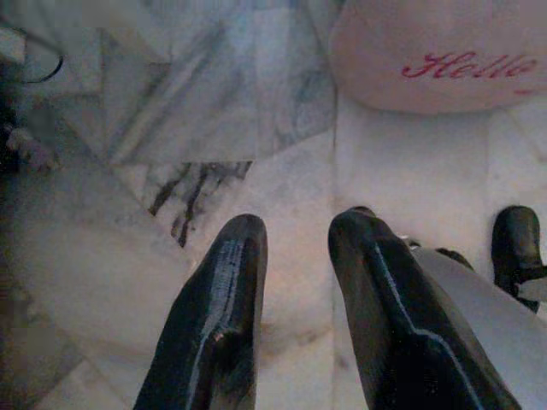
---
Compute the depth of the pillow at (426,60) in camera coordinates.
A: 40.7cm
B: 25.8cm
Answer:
A
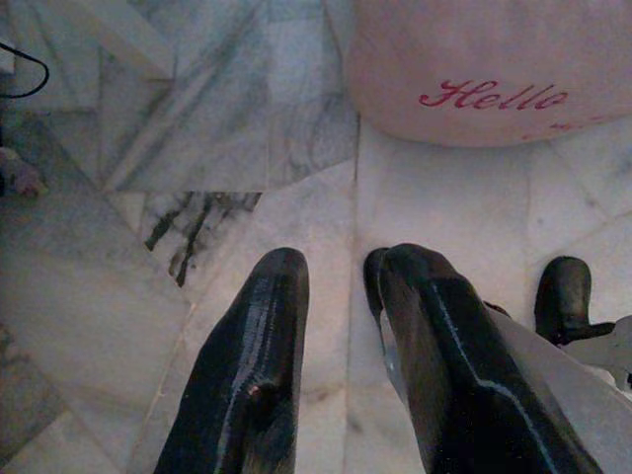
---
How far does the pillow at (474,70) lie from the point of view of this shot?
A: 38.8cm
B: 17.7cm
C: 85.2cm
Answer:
A
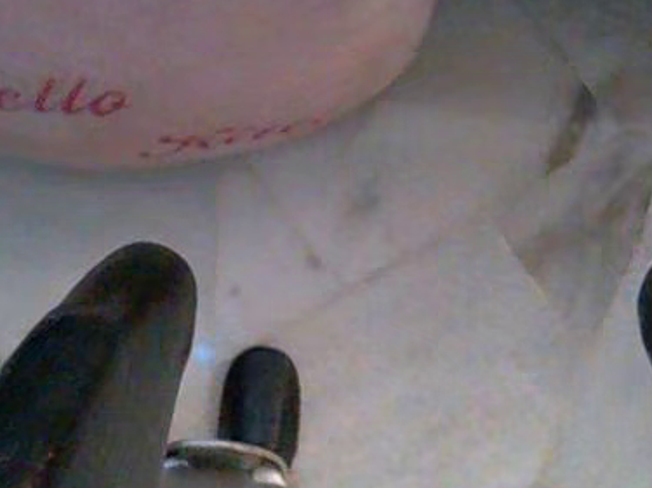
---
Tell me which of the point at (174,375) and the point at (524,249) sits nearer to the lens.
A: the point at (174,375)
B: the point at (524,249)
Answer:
A
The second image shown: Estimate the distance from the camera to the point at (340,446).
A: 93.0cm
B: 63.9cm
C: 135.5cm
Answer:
B
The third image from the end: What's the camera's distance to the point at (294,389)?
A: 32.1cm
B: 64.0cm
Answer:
B
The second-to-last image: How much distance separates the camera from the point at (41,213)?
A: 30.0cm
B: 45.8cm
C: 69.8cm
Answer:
C
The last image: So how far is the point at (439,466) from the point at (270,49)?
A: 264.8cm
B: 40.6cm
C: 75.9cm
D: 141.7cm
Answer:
B
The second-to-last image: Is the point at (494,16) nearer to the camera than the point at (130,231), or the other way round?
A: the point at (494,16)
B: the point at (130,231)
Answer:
A
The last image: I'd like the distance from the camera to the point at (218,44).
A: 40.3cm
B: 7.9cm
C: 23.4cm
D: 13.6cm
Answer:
A
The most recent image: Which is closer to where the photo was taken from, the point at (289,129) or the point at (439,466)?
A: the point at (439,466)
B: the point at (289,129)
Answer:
B
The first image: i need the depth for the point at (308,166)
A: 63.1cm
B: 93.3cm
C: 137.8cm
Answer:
A
